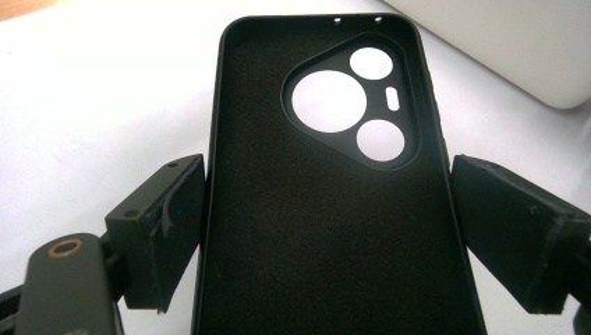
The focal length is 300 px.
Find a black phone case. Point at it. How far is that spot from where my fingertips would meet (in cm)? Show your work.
Where the fingertips would meet: at (322, 173), depth ≈ 11.2 cm
Black phone case: at (333, 258), depth ≈ 8.4 cm
Forward = object depth - fingertip depth = 8.4 - 11.2 = -2.8 cm
Right of the fingertips ≈ 0.1 cm
Down from the fingertips ≈ 2.3 cm
Distance = sqrt(forward^2 + right^2 + down^2) = sqrt((-2.8)^2 + 0.1^2 + 2.3^2) = 3.6 cm
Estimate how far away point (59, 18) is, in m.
0.252
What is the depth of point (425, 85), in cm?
9.9
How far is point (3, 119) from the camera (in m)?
0.196
